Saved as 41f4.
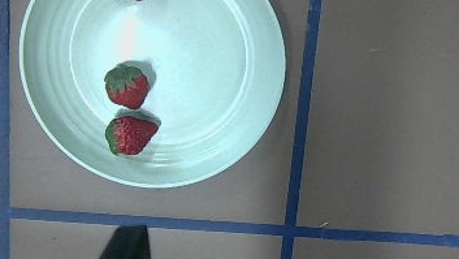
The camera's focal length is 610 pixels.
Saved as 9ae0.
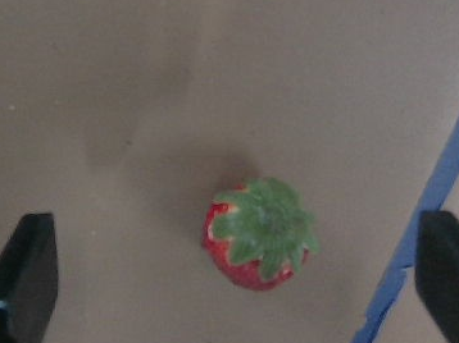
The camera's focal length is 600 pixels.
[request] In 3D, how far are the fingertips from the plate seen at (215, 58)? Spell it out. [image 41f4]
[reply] Thirteen inches
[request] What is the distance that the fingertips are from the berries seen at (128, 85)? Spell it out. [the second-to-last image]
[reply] Thirteen inches
